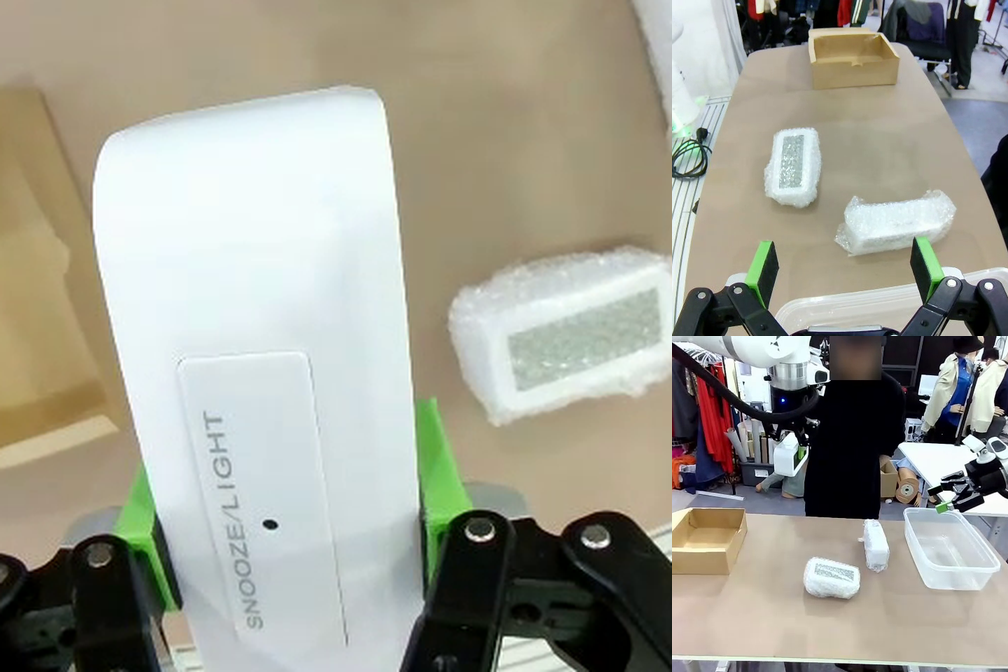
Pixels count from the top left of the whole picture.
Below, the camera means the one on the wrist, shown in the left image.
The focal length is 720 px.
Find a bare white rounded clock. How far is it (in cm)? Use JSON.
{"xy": [244, 277], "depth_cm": 10.3}
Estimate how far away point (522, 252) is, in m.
0.49
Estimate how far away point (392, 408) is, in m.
0.11
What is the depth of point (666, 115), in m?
0.44
